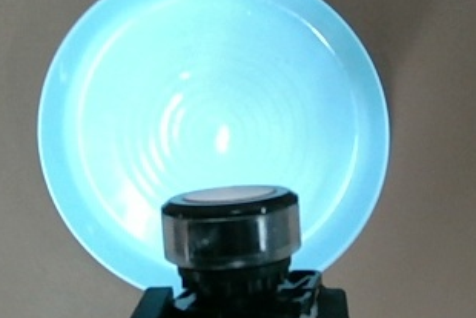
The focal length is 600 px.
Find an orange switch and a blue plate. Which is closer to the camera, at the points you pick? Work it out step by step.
Orange switch: at (229, 231), depth ≈ 13.6 cm
Blue plate: at (215, 102), depth ≈ 32.0 cm
Comparison: 13.6 < 32.0
Answer: orange switch
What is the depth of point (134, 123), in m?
0.321
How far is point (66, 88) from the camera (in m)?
0.313
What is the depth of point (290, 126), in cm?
32.4
